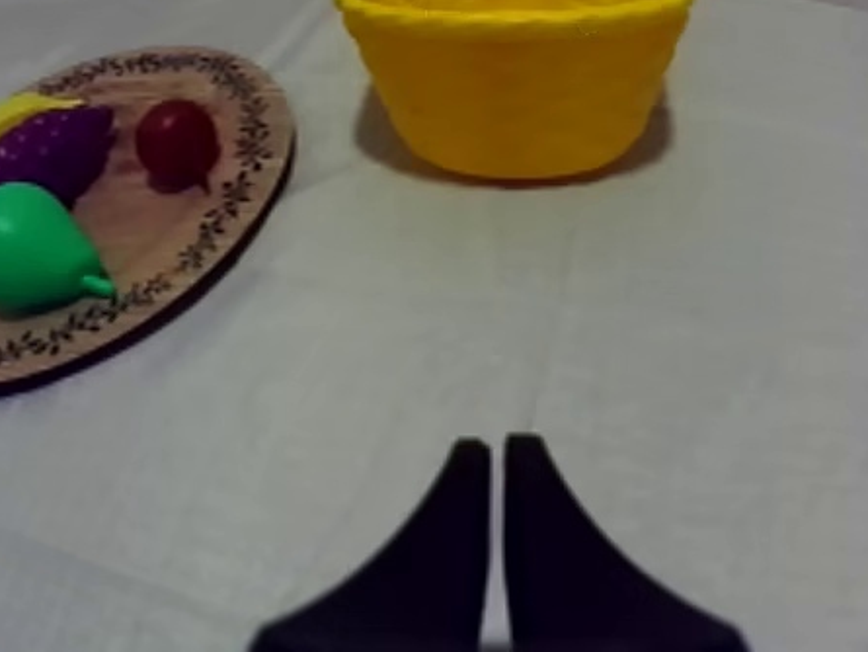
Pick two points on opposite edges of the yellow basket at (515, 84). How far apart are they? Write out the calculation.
Real size ≈ 15.2 cm
Opposite edges: (359, 48), (673, 48)
Apparent size = 673 - 359 = 314 px
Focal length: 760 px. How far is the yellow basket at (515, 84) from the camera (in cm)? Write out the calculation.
Distance from the camera = focal length · real size / apparent size = 760 · 15.2 / 314 = 36.8 cm
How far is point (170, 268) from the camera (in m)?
0.345
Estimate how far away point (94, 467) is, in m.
0.278
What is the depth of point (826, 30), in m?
0.536
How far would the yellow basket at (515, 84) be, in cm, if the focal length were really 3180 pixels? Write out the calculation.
Distance from the camera = focal length · real size / apparent size = 3180 · 15.2 / 314 = 153.9 cm
